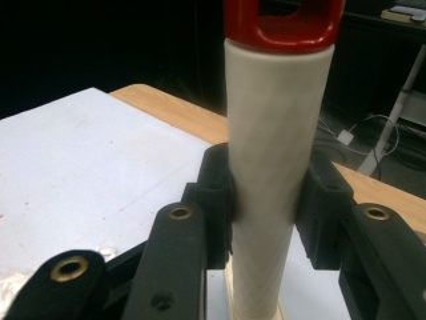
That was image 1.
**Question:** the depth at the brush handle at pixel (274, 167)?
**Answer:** 79 mm.

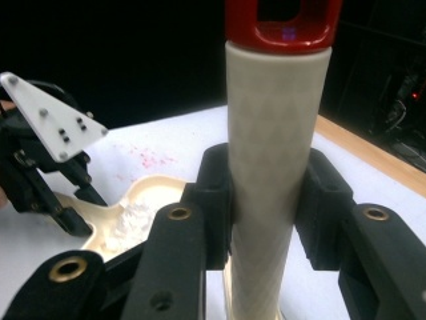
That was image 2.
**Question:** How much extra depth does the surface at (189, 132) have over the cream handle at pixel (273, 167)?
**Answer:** 429 mm, approximately.

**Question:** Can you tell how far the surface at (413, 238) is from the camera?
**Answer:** That's 60 mm.

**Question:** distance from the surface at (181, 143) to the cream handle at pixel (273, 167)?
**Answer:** Close to 408 mm.

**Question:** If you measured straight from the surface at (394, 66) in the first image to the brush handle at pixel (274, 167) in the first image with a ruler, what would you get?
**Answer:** Around 1538 mm.

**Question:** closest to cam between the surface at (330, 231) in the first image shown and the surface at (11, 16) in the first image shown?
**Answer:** The surface at (330, 231) in the first image shown, I think.

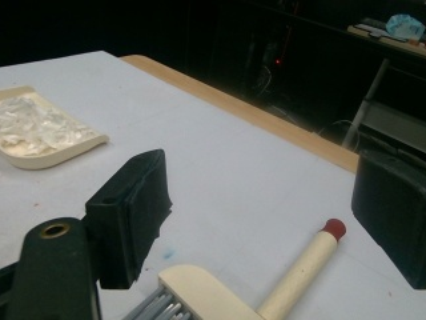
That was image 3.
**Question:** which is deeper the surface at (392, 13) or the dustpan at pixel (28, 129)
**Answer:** I think the surface at (392, 13).

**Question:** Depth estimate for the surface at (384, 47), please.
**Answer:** Approximately 918 mm.

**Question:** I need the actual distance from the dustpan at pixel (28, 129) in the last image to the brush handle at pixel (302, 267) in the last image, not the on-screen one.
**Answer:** Close to 332 mm.

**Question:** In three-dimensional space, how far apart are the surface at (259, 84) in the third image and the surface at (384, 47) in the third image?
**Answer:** Around 1035 mm.

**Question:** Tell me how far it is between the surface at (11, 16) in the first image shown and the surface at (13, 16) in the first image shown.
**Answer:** roughly 6 mm

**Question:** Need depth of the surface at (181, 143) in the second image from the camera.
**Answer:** That's 480 mm.

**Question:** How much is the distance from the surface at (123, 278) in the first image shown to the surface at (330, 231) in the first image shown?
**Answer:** About 55 mm.

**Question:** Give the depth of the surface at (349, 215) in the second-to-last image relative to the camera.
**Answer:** That's 73 mm.

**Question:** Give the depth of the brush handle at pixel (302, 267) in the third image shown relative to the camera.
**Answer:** Close to 241 mm.

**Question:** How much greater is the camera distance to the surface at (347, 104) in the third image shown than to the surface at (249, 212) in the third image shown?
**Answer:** About 1288 mm.

